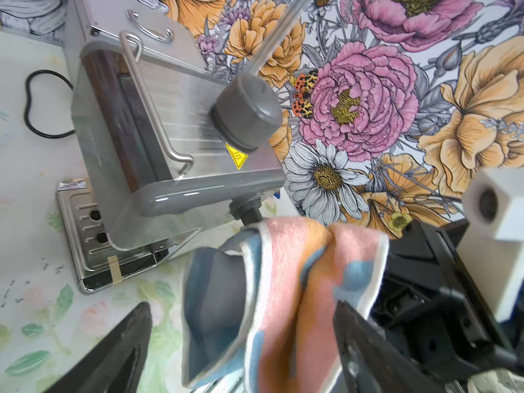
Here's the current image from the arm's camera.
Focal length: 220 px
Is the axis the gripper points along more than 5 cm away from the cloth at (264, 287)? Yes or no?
no
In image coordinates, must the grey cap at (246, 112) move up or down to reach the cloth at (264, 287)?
down
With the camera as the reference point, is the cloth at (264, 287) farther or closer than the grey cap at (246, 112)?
closer
